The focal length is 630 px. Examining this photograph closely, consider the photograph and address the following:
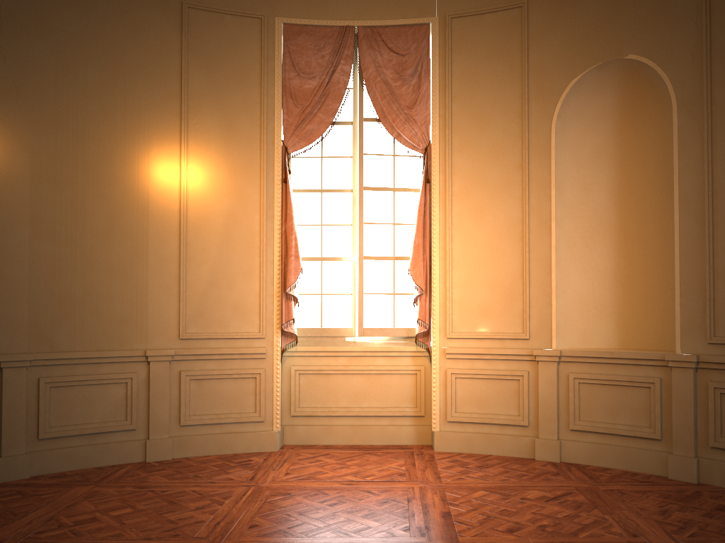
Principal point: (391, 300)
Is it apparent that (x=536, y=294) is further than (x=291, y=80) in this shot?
No

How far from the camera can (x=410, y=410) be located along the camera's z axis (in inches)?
222

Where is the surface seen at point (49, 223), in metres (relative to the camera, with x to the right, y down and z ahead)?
(-2.53, -0.57, 4.66)

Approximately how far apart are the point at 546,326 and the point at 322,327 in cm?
197

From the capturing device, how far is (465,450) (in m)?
5.29

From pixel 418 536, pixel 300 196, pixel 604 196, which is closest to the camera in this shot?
pixel 418 536

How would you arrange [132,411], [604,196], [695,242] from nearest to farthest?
1. [695,242]
2. [132,411]
3. [604,196]

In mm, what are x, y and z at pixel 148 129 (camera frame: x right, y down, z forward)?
(-1968, -1383, 5080)

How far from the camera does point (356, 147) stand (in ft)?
18.7

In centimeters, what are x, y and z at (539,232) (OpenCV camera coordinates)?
(121, -55, 513)

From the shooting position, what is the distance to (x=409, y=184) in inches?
224

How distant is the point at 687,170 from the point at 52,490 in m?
4.89

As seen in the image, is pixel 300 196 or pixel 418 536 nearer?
pixel 418 536

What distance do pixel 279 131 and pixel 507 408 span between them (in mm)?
3067

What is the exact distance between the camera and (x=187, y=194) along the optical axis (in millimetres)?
5214

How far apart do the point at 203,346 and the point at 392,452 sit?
71.6 inches

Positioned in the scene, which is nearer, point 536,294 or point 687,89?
point 687,89

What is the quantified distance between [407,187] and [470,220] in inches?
28.0

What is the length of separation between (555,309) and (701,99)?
1.83m

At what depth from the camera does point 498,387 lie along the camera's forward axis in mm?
5241

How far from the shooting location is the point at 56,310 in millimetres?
4678

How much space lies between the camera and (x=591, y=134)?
5291mm

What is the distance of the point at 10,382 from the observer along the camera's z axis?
442cm
